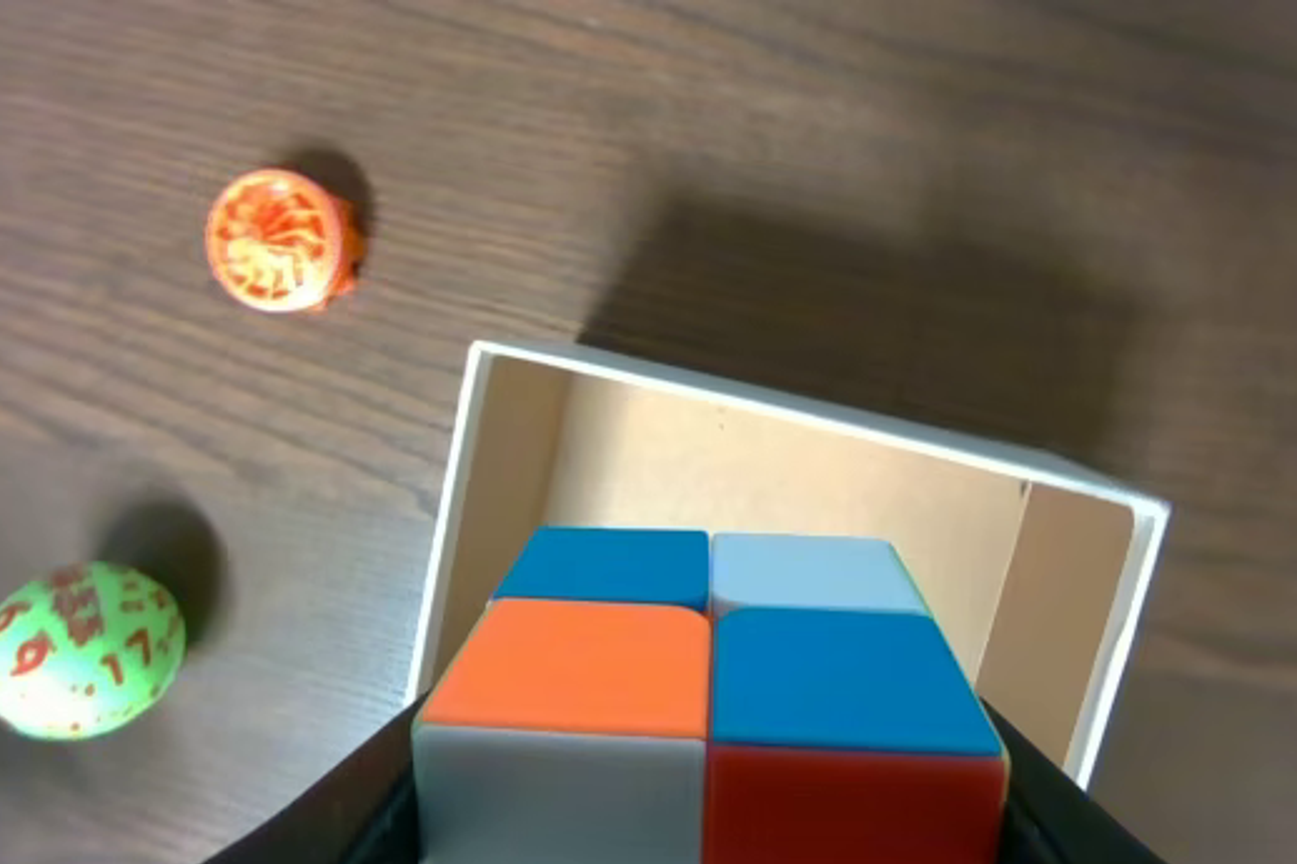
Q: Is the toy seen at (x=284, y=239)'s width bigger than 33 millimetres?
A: yes
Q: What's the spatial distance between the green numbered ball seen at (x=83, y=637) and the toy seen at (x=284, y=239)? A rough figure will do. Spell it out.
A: one hundred sixty-five millimetres
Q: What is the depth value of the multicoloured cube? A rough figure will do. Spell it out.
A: sixty-nine millimetres
